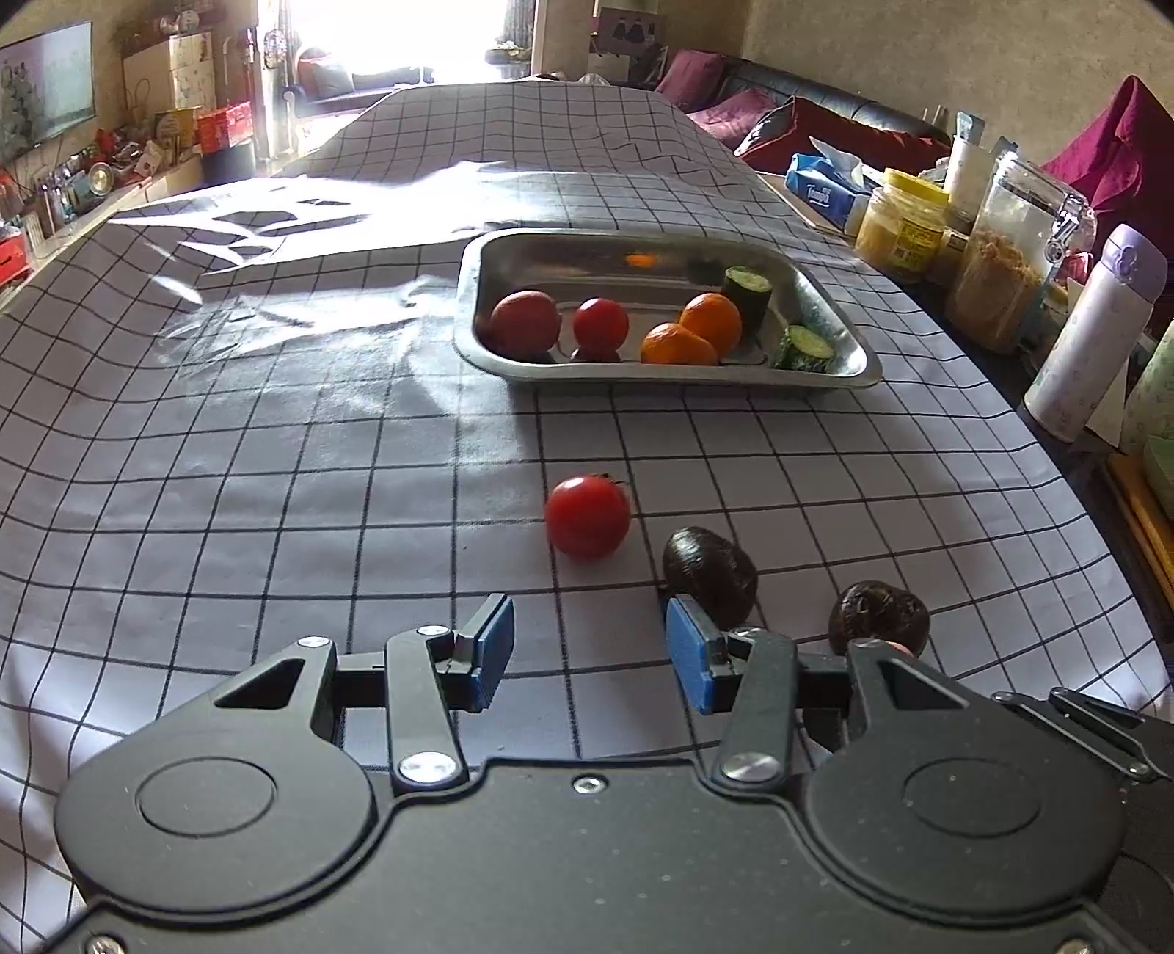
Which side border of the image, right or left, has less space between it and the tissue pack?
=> right
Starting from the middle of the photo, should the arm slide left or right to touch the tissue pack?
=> right
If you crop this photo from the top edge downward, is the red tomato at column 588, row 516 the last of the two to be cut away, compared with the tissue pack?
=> yes
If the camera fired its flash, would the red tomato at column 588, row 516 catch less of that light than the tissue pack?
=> no
